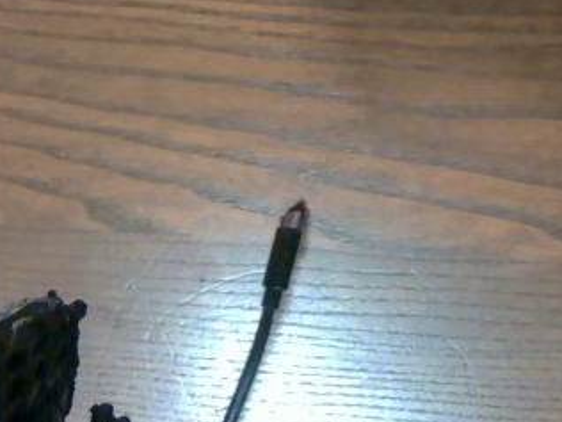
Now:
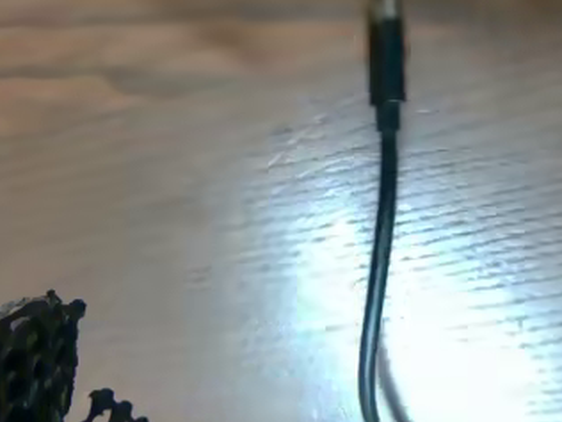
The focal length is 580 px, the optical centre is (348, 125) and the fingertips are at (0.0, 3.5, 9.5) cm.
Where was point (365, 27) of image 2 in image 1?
[277, 227]
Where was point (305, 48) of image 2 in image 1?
[236, 226]
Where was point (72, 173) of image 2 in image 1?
[36, 266]
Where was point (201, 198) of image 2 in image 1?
[126, 313]
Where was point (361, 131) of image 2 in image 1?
[257, 296]
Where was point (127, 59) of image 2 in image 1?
[106, 195]
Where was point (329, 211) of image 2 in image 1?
[218, 348]
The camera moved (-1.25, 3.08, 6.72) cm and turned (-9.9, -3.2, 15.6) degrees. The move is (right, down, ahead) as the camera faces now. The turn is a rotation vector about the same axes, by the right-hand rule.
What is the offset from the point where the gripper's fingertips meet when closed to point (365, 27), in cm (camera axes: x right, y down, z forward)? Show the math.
Match in image 1: (277, 227)
Lens distortion: small
With the camera's turn undone = (277, 227) rotated by (9.9, 3.2, -15.6) degrees = (326, 137)
Parallax in y = 137 - 27 = 110 px
Pixels from centre = 137 - 125 = 12 px
Depth = (focal length · move down - pixels from centre · move ahead) / parallax = (580 · 3.08 - 12 · 6.72) / 110 = (1786.4 - 80.64) / 110 = 1705.76 / 110 = 15.5 cm
Right of the camera = (x - centre x) · depth / focal length = (365 - 348) · 15.5 / 580 = 0.5 cm
Down from the camera = (y - centre y) · depth / focal length = (27 - 125) · 15.5 / 580 = -2.6 cm
From the fingertips = (right, down, depth) - fingertips = (0.5, -2.6, 15.5) - (0.0, 3.5, 9.5) = (0.5, -6.1, 6.0) cm
If I closed now, would that point be between the fingertips? no
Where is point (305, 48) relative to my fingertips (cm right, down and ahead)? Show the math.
Match in image 1: (236, 226)
Lens distortion: small
With the camera's turn undone = (236, 226) rotated by (9.9, 3.2, -15.6) degrees = (288, 147)
Parallax in y = 147 - 48 = 99 px
Pixels from centre = 147 - 125 = 22 px
Depth = (focal length · move down - pixels from centre · move ahead) / parallax = (580 · 3.08 - 22 · 6.72) / 99 = (1786.4 - 147.84) / 99 = 1638.56 / 99 = 16.6 cm
Right of the camera = (x - centre x) · depth / focal length = (305 - 348) · 16.6 / 580 = -1.2 cm
Down from the camera = (y - centre y) · depth / focal length = (48 - 125) · 16.6 / 580 = -2.2 cm
From the fingertips = (right, down, depth) - fingertips = (-1.2, -2.2, 16.6) - (0.0, 3.5, 9.5) = (-1.2, -5.7, 7.1) cm
If I closed now, would that point be between the fingertips? no
